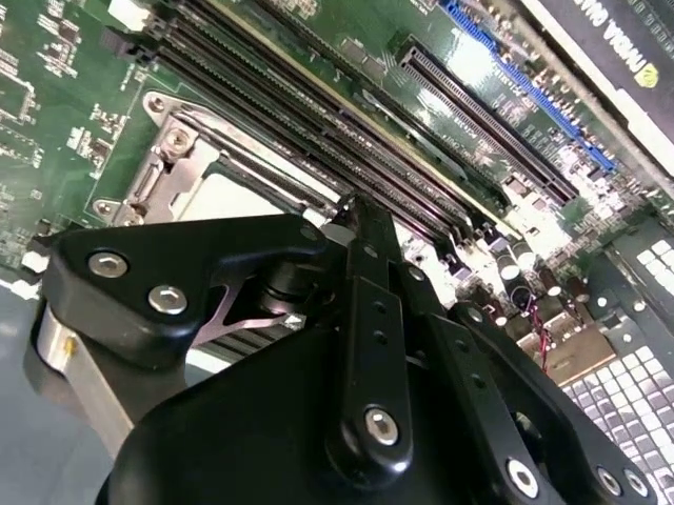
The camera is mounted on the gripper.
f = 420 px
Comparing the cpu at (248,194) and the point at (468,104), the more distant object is the cpu at (248,194).
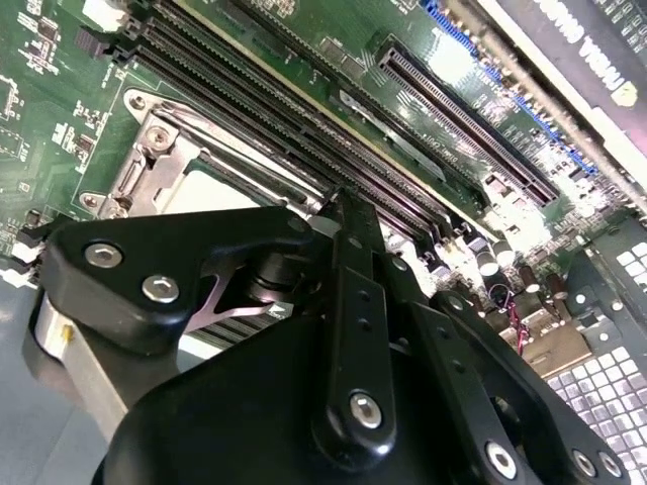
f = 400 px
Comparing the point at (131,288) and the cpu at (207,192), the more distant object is the cpu at (207,192).
